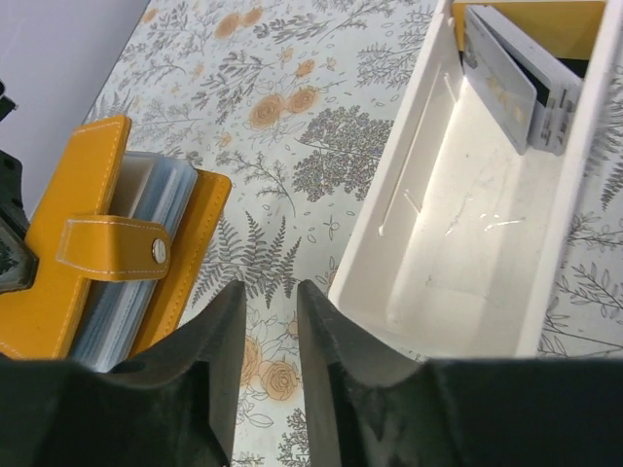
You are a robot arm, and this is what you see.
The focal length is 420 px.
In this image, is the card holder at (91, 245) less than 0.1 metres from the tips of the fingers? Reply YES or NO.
YES
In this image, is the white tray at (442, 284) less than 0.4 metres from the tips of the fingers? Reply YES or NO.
YES
